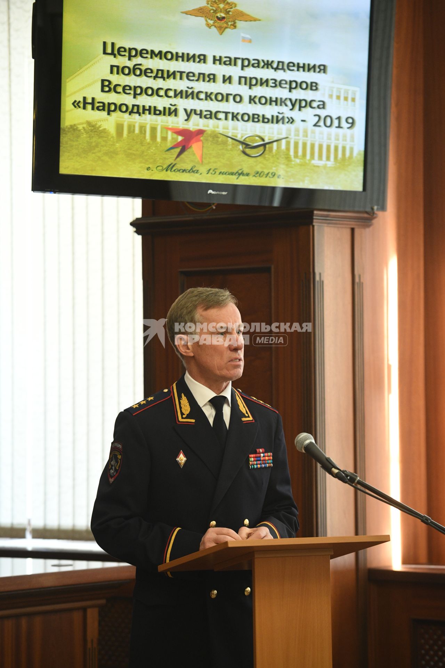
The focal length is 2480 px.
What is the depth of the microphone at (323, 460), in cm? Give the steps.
Edge pixels: (295, 439), (347, 479)
Physical size parallel to the image plane: about 14.3 cm
Size in pixels = sqrt((347 - 295)^2 + (479 - 439)^2) = 66 px
Distance from the camera = focal length * physical size / size in pixels = 2480 * 14.3 / 66 = 537.3 cm
